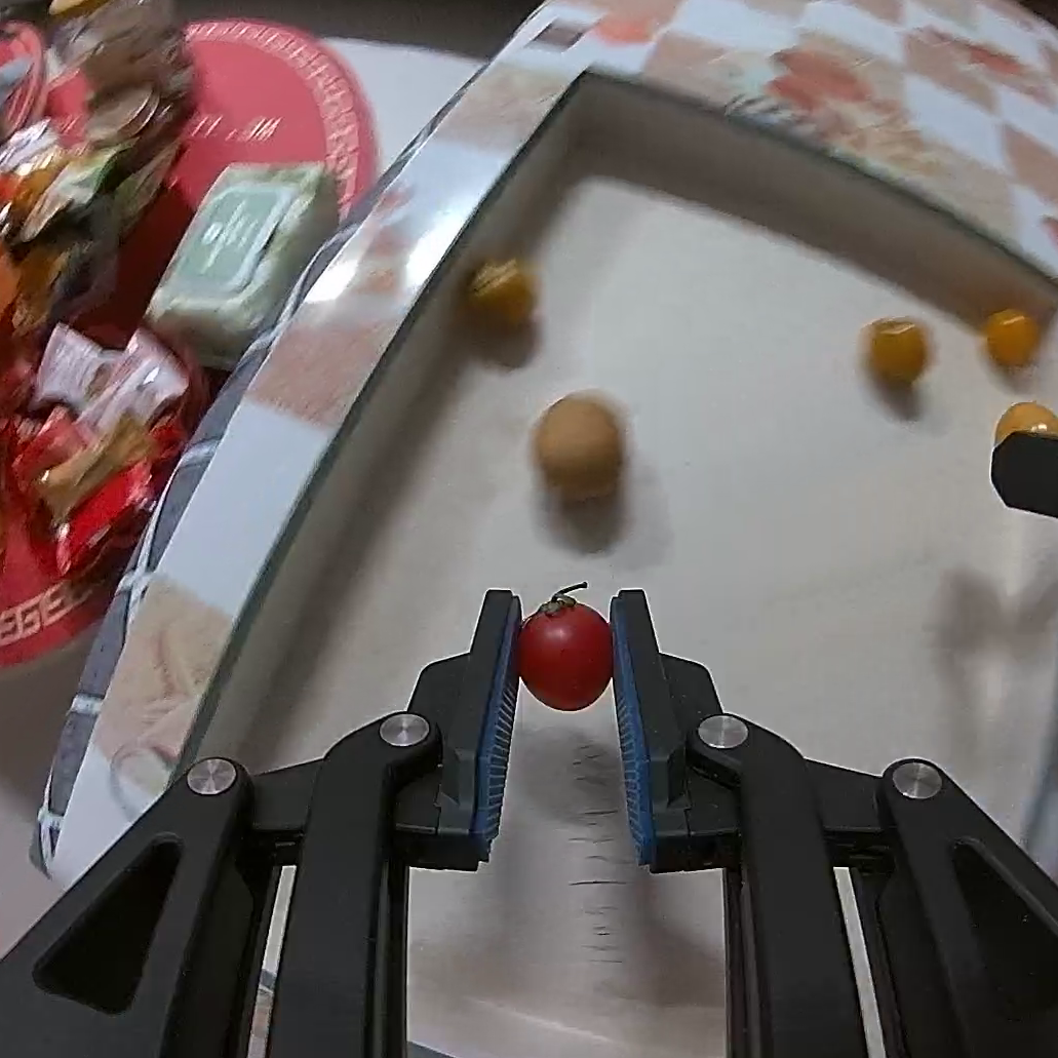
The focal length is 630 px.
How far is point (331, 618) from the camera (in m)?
0.158
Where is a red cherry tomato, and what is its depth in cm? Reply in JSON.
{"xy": [562, 655], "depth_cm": 11.1}
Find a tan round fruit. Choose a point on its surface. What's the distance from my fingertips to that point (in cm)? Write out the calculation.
Where the fingertips would meet: pixel (565, 611), depth ≈ 13.1 cm
Tan round fruit: pixel (580, 433), depth ≈ 15.6 cm
Forward = object depth - fingertip depth = 15.6 - 13.1 = 2.5 cm
Right of the fingertips ≈ 0.4 cm
Down from the fingertips ≈ -3.8 cm
Total distance = sqrt(forward^2 + right^2 + down^2) = sqrt(2.5^2 + 0.4^2 + (-3.8)^2) = 4.6 cm
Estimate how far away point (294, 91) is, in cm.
51.6
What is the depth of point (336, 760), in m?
0.072
